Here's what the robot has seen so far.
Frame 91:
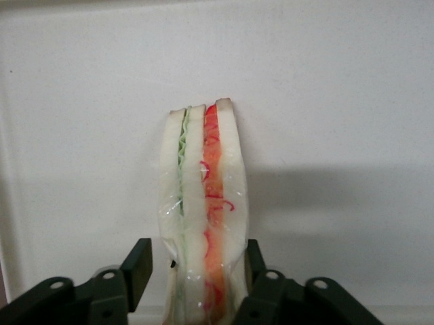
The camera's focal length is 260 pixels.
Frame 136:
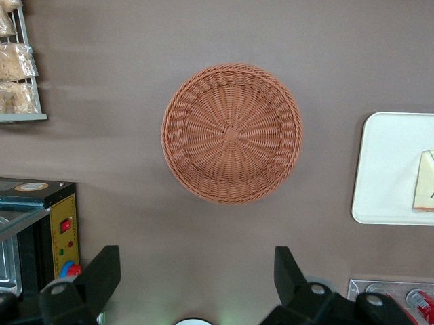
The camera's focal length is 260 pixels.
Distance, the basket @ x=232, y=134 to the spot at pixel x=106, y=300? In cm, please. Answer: Approximately 48.3 centimetres.
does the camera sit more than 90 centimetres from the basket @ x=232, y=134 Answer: No.
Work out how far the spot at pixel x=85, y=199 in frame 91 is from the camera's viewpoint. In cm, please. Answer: Approximately 21.4 centimetres.
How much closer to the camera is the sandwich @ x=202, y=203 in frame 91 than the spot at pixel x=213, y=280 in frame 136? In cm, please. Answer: 53.6 centimetres.
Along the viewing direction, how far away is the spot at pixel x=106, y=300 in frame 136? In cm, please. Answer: Approximately 13.2 centimetres.
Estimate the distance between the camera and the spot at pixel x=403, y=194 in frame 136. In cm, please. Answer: Approximately 62.3 centimetres.
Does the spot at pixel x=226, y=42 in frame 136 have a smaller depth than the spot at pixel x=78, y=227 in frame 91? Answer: No.
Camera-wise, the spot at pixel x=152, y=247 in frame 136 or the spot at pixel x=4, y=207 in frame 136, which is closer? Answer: The spot at pixel x=4, y=207 in frame 136.
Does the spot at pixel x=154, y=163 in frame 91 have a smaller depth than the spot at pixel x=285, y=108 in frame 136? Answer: Yes.
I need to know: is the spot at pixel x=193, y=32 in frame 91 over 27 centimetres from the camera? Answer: No.
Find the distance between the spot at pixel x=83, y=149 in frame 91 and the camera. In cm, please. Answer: Approximately 20.8 centimetres.
